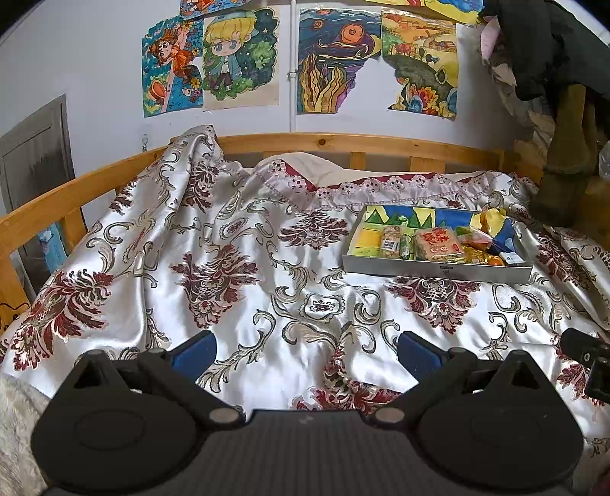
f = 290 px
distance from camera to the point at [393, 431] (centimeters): 5.3
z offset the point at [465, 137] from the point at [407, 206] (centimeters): 12.8
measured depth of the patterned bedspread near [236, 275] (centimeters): 41.9
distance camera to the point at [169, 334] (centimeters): 30.3
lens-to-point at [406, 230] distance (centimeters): 62.6
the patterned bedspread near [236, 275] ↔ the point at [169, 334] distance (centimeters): 14.6
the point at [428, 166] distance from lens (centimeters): 80.6
